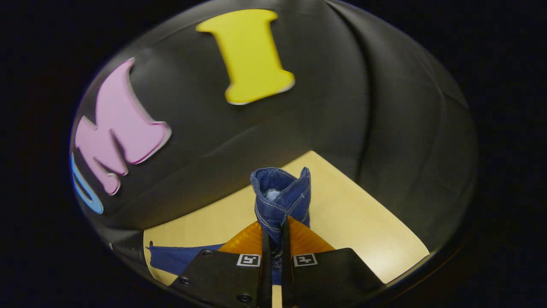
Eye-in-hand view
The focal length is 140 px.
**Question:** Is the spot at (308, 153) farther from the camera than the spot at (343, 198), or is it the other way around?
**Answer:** Of the pair the spot at (308, 153) and the spot at (343, 198), the one farther out is the spot at (308, 153).

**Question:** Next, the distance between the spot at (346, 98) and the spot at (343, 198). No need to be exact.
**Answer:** The vector from the spot at (346, 98) to the spot at (343, 198) has a length of 33 centimeters.

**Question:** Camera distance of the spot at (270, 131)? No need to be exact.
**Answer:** The spot at (270, 131) lies at roughly 35 centimeters from the camera.

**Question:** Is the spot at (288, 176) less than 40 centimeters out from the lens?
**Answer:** yes

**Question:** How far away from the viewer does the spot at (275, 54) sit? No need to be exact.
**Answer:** The spot at (275, 54) is at a depth of 21 centimeters.

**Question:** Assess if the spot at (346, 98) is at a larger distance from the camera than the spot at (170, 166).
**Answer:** yes

